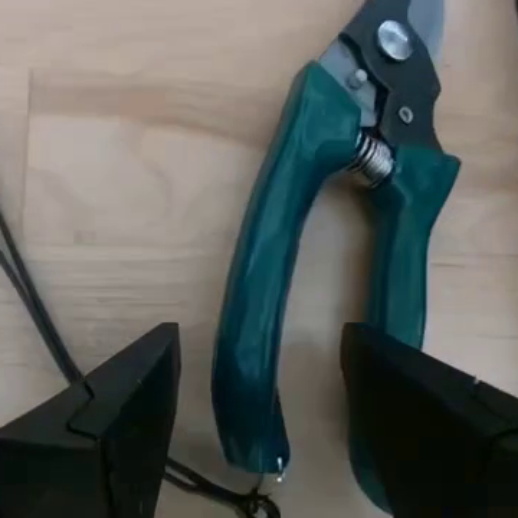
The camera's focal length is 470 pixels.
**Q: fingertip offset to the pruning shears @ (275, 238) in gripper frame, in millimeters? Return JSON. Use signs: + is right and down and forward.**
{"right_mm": 3, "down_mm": -24, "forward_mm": 4}

